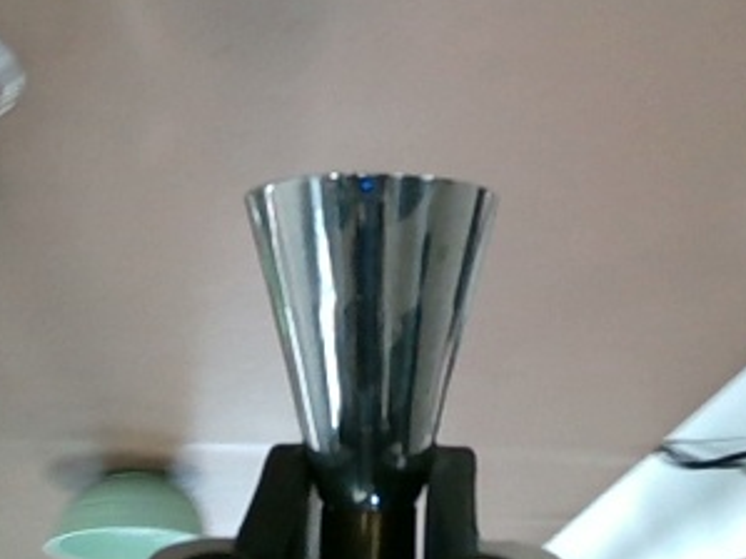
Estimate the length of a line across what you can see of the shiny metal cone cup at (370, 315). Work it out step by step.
Physical span ≈ 5.0 cm
Edge pixels: (370, 175), (370, 507)
Apparent span = 507 − 175 = 332 px
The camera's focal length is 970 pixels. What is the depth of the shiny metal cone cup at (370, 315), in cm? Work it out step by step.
Distance = focal length × physical span / apparent span = 970 × 5.0 / 332 = 14.6 cm
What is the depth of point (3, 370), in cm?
64.2
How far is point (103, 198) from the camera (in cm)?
47.5
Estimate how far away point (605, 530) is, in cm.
110.7
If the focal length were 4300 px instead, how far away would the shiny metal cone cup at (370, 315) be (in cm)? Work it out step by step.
Distance = focal length × physical span / apparent span = 4300 × 5.0 / 332 = 64.8 cm
